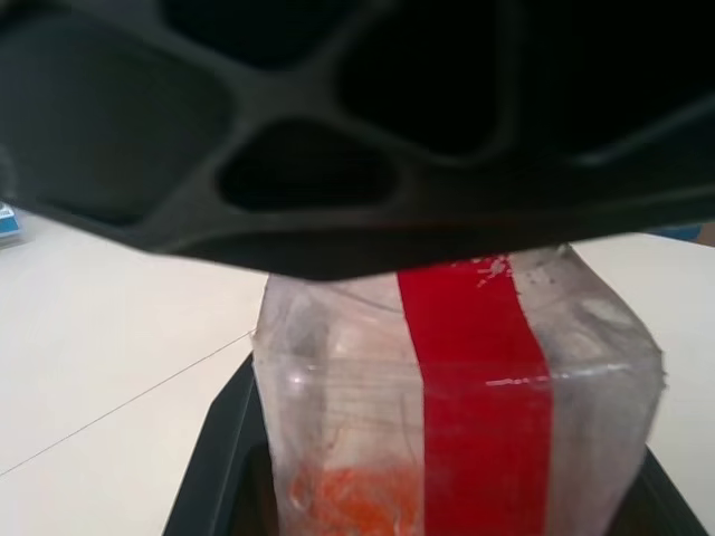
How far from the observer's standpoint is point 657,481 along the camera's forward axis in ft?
0.20

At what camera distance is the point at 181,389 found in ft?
0.88

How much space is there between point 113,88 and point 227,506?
0.160 feet

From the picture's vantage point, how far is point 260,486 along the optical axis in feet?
0.20

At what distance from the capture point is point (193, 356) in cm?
29.5

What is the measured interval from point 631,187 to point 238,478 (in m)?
0.06

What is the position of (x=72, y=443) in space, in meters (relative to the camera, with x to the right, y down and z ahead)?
(-0.150, 0.091, 0.228)

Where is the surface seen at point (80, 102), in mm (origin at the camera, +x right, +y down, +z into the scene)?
(-24, -15, 38)

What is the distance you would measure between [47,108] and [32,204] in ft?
0.04

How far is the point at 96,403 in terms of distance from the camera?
0.835ft

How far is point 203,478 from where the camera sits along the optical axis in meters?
0.06

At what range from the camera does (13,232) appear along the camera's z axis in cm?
44.6

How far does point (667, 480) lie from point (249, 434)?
0.197 feet

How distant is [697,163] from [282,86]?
41 mm

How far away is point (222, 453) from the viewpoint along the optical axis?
0.06 metres

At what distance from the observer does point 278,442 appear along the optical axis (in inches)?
2.41

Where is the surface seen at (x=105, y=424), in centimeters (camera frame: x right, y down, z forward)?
(-13.9, 8.6, 24.1)

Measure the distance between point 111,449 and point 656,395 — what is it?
0.811ft
